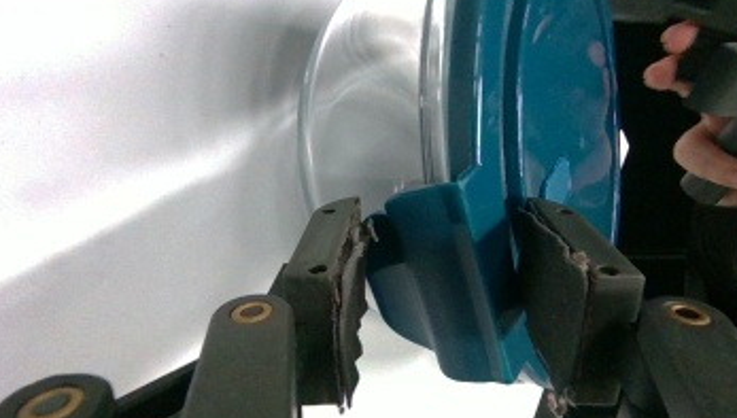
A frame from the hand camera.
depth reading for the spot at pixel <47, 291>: 4.3 inches.
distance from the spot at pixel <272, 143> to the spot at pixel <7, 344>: 3.6 inches.
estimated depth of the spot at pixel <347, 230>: 3.6 inches.
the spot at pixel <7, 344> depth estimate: 4.1 inches.
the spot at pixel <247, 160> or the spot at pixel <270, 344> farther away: The spot at pixel <247, 160>.
